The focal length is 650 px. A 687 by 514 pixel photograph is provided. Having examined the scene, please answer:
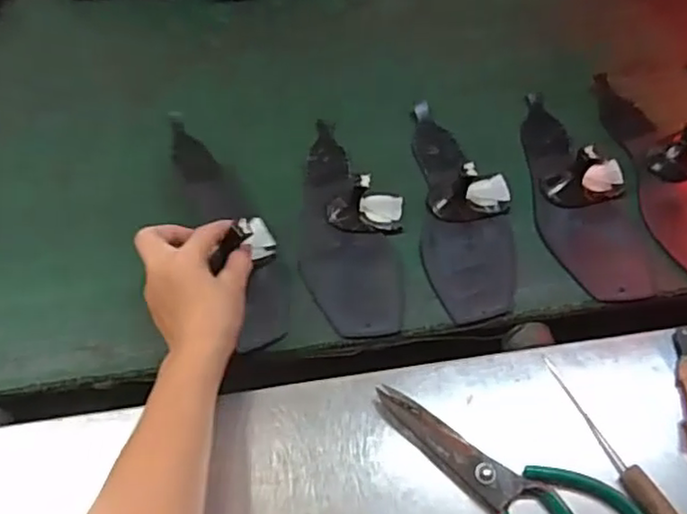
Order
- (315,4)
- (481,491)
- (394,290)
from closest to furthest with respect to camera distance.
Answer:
(481,491) < (394,290) < (315,4)

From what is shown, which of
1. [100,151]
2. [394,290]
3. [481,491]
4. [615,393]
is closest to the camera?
[481,491]

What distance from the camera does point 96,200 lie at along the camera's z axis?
629 mm

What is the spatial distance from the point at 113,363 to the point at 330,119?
0.329 m

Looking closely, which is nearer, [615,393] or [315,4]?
[615,393]

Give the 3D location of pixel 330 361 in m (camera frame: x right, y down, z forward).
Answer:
(-0.011, 0.086, 0.539)

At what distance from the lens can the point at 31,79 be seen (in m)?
0.742

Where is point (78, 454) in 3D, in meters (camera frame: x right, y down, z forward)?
(-0.208, 0.155, 0.514)

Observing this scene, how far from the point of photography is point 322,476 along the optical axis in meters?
0.475

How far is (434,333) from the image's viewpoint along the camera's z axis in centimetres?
55.7

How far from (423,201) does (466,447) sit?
24.7cm

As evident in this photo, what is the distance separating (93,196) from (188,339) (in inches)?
9.27

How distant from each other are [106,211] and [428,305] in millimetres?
316

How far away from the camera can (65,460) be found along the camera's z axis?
1.675 feet

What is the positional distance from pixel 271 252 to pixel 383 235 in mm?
105

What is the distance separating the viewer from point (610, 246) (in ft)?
1.963

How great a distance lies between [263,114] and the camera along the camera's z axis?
699 mm

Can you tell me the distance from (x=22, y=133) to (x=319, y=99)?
1.052 feet

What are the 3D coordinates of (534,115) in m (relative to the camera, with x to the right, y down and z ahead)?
(0.203, -0.150, 0.693)

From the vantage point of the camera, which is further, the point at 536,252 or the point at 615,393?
the point at 536,252

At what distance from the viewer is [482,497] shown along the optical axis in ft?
1.489

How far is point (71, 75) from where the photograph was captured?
0.742 m
